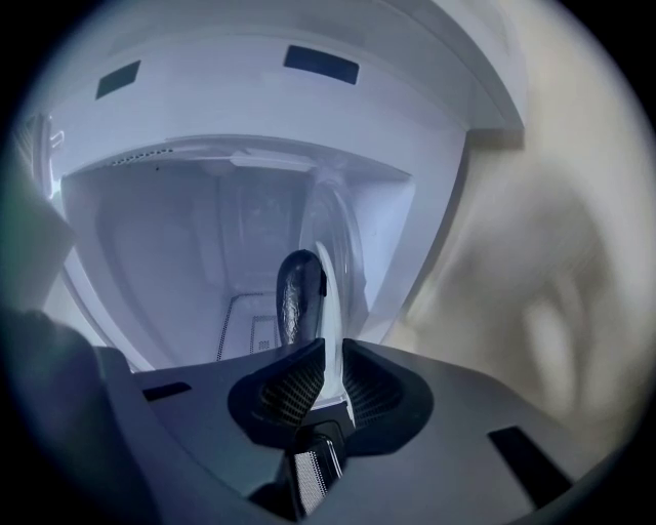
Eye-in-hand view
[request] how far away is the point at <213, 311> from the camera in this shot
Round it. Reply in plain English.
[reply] 0.26 m from the camera.
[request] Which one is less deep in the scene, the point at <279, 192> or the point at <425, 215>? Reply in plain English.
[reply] The point at <425, 215> sits closer.
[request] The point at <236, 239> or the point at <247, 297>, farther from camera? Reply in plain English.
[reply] The point at <247, 297> lies farther out.
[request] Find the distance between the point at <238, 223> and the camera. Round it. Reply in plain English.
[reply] Depth: 0.28 m.
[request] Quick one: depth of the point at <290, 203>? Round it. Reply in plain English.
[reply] Roughly 0.29 m.
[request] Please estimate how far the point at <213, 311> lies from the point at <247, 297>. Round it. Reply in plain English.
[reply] 0.10 m
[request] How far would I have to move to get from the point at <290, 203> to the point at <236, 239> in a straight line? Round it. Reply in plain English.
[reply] About 0.14 m, straight-line.
